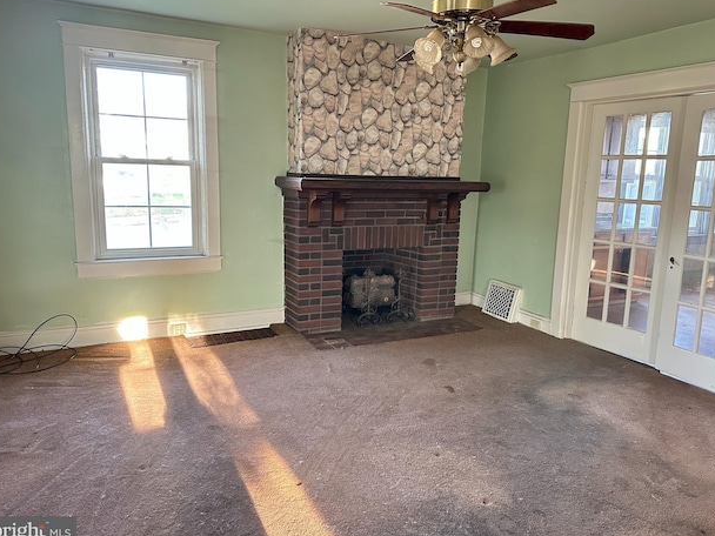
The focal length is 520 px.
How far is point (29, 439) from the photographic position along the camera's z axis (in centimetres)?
275

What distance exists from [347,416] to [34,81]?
3167 mm

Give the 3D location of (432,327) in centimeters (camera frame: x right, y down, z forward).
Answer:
(70, 56, 490)

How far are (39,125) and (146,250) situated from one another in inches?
45.7

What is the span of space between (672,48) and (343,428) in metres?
3.47

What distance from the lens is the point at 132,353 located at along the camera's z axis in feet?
13.2

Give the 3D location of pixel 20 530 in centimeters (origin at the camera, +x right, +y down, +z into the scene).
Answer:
(-134, 105, 210)

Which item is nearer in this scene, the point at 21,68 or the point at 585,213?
the point at 21,68

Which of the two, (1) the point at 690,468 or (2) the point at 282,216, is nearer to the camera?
(1) the point at 690,468

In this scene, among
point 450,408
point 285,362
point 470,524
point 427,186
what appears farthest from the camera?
point 427,186

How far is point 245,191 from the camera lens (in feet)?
14.7

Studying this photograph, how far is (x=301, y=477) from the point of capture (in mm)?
2483

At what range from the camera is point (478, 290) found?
5731 mm

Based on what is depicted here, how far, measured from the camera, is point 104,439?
278 centimetres

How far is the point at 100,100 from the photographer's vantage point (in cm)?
394

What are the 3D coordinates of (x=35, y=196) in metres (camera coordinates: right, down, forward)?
(-2.33, -0.52, 3.80)

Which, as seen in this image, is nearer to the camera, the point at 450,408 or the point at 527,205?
the point at 450,408

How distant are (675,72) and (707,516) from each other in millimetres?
2920

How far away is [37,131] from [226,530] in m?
3.14

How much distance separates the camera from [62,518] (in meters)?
2.15

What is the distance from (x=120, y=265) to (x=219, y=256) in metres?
0.77

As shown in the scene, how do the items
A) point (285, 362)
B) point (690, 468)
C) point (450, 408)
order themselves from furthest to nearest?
point (285, 362) > point (450, 408) > point (690, 468)

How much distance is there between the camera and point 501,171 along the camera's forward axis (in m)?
5.28
